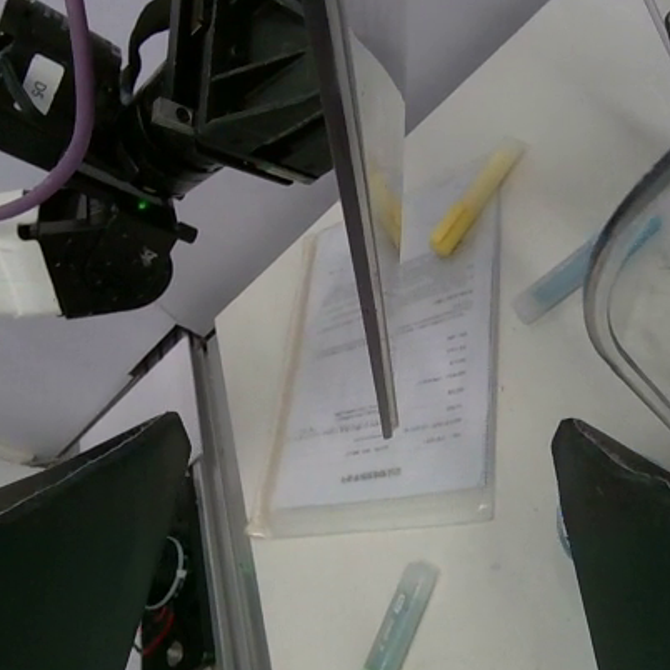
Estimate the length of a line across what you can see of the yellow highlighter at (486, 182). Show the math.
True span ≈ 12.6 cm
Edge pixels: (435, 251), (517, 141)
Span in the image = sqrt((517 - 435)^2 + (251 - 141)^2) = 137 px
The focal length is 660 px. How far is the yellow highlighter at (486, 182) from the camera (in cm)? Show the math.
Depth = focal length * true span / span in the image = 660 * 12.6 / 137 = 60.7 cm
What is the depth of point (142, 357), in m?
0.83
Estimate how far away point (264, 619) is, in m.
0.53
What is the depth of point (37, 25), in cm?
28.8
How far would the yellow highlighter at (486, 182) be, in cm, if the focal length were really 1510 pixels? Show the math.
Depth = focal length * true span / span in the image = 1510 * 12.6 / 137 = 138.9 cm
